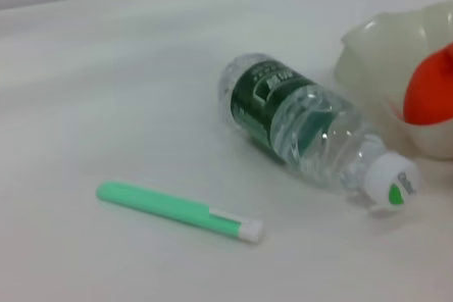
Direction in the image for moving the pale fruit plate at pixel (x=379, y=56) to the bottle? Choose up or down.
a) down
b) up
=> a
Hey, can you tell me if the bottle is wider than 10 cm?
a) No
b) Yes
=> a
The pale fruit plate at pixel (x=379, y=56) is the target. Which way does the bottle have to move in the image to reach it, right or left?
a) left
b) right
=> b
